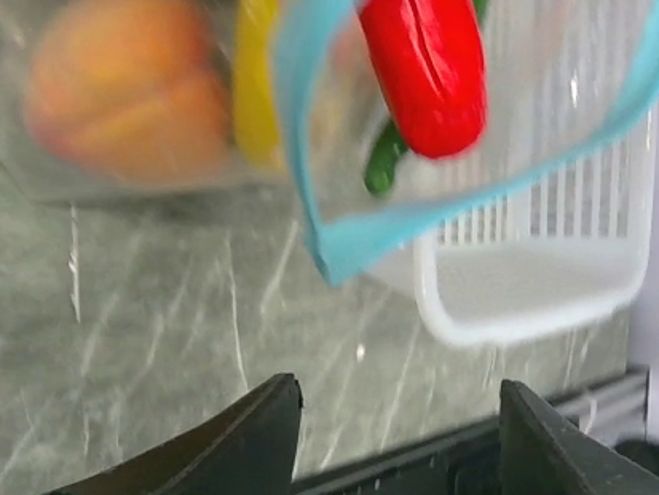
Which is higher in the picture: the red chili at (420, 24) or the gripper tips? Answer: the red chili at (420, 24)
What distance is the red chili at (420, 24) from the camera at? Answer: 159 mm
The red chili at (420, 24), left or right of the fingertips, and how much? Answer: right by 4 mm
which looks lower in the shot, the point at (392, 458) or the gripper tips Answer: the point at (392, 458)
